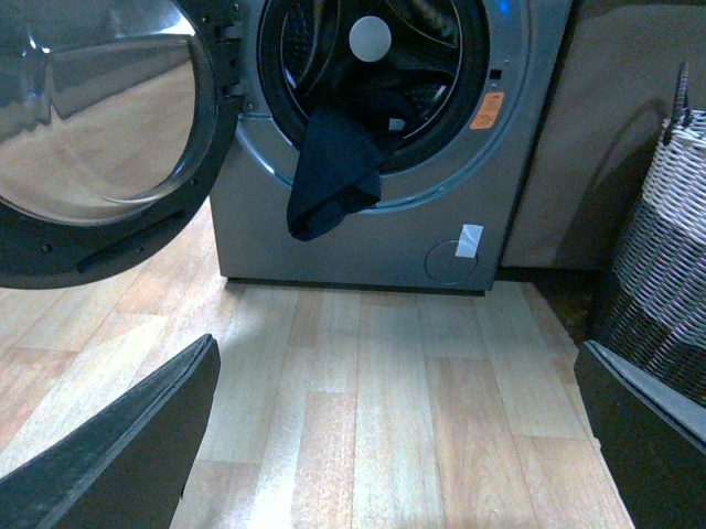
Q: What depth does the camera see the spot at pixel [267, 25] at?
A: 0.722 m
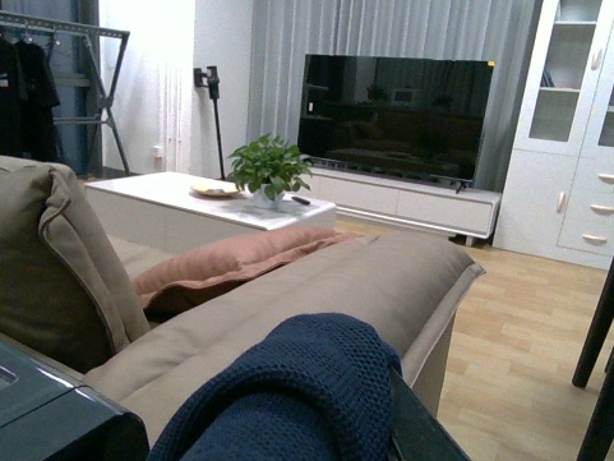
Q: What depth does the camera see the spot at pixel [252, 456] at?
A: 0.060 m
